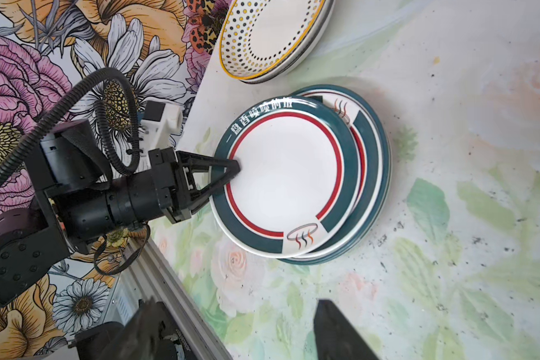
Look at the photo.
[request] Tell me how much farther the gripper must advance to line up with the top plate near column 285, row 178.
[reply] The top plate near column 285, row 178 is 23.0cm ahead.
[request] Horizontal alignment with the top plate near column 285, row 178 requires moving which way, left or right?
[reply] From what I can see, right.
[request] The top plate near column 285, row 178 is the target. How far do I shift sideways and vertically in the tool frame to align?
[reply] Move 6.4cm to the right and 8.7cm down.
